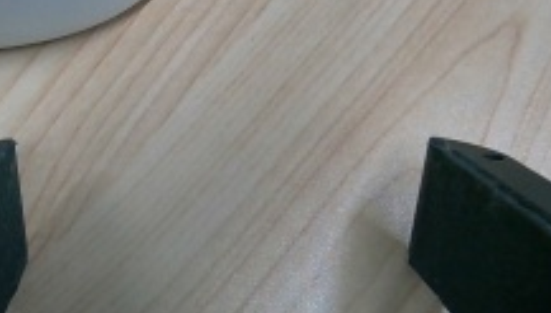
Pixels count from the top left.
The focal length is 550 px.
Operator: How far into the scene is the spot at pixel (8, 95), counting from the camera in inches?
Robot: about 4.4 inches
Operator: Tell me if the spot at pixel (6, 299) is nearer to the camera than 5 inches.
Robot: yes
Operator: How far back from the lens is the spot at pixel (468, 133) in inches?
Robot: about 5.0 inches
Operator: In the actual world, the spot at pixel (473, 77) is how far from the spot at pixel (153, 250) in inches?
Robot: about 3.2 inches
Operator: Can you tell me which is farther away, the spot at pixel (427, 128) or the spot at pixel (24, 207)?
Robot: the spot at pixel (427, 128)
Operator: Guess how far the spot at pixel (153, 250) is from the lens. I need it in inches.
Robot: about 4.0 inches
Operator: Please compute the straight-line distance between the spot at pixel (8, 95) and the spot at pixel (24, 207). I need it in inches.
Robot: about 1.1 inches
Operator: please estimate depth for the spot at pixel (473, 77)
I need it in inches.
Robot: about 5.3 inches
